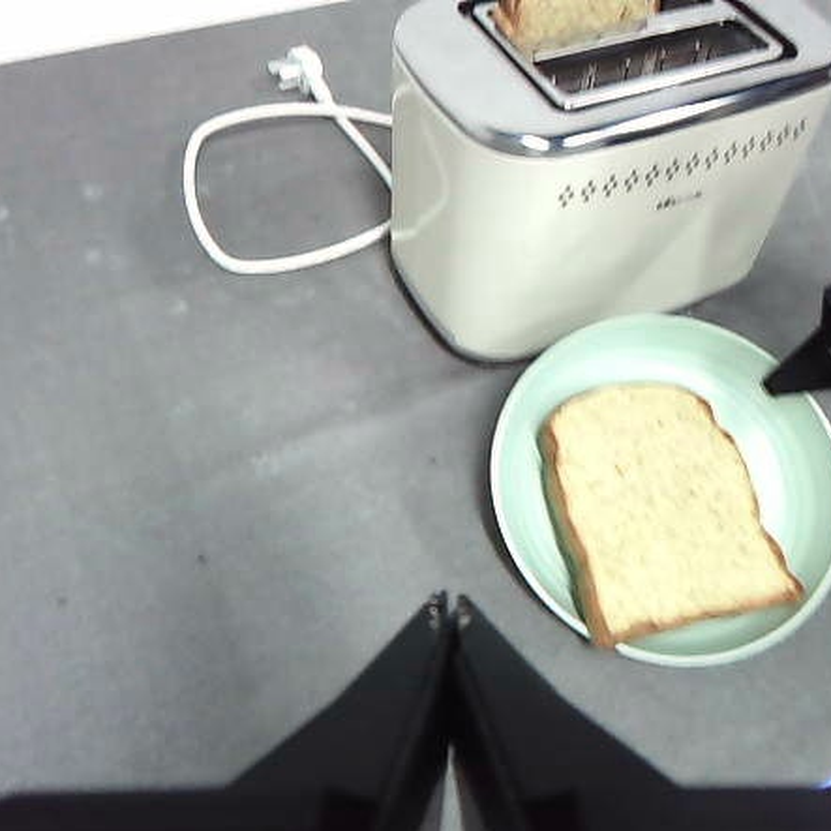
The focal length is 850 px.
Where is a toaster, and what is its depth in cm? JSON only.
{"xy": [586, 207], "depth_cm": 45.5}
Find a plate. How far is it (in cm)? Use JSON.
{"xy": [794, 468], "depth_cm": 51.1}
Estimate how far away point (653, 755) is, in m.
0.43
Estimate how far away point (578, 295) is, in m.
0.52
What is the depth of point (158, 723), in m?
0.42
